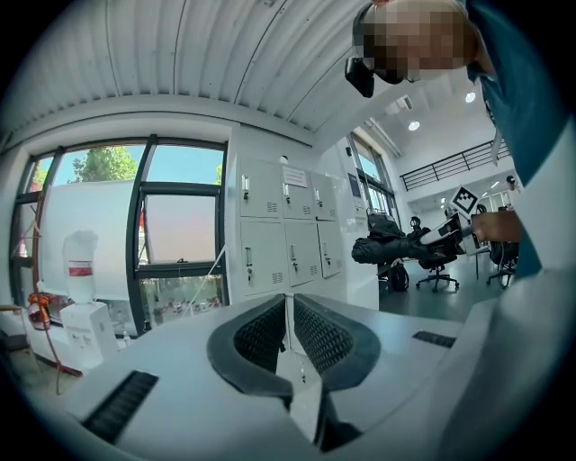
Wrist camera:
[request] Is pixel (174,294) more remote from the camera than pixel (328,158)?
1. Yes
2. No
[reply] 2
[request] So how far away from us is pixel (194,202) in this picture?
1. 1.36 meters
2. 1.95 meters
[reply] 1
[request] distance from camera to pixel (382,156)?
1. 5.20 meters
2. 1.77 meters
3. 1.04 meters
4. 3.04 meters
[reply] 1
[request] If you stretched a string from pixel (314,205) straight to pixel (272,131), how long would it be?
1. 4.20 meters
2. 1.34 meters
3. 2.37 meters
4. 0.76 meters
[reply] 2
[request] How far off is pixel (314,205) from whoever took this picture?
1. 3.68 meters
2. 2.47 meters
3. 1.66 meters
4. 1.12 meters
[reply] 4
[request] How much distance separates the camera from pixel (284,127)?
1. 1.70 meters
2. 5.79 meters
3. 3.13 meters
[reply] 1
